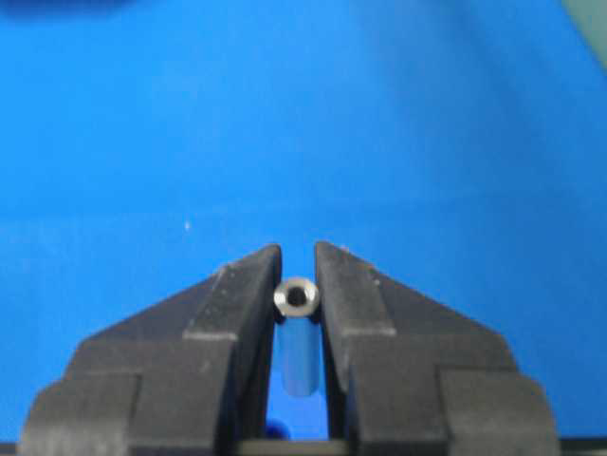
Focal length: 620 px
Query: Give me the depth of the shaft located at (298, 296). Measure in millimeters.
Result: Approximately 147 mm
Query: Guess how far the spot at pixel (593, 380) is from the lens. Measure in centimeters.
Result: Approximately 28 cm
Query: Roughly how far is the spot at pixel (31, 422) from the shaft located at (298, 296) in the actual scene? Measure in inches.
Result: Approximately 3 in
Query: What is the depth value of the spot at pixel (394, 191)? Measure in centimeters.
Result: Approximately 33 cm
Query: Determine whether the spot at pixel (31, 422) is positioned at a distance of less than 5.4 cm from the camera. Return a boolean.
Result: False
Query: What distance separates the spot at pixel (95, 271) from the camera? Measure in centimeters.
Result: Approximately 29 cm
